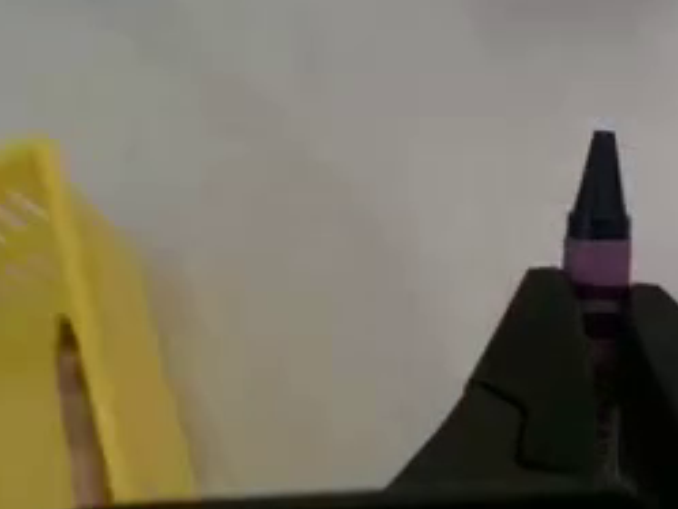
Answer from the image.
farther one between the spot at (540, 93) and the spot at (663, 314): spot at (540, 93)
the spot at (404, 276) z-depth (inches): 11.3
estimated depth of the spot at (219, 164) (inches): 12.6
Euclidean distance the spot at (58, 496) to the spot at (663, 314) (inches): 9.9
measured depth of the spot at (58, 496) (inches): 11.8
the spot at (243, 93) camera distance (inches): 12.8
